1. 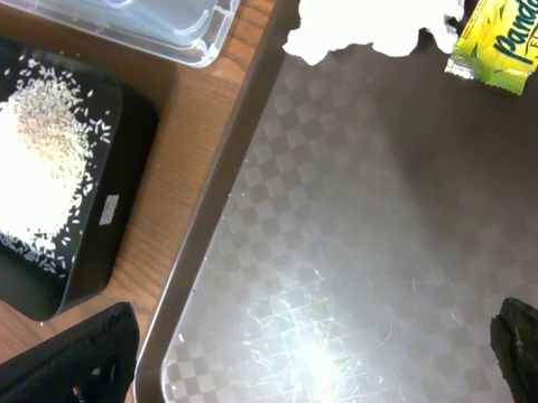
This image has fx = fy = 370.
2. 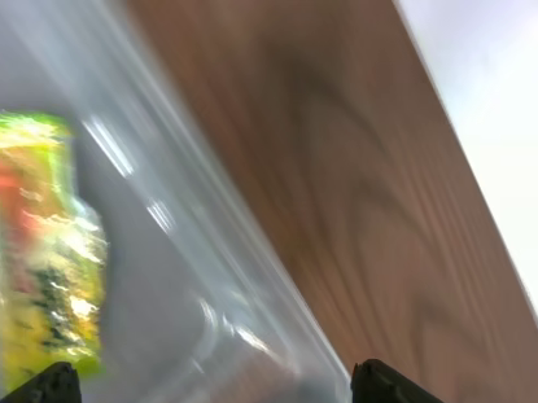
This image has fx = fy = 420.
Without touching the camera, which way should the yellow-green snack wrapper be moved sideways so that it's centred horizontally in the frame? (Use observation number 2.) Right.
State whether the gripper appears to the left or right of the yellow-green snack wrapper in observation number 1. Left.
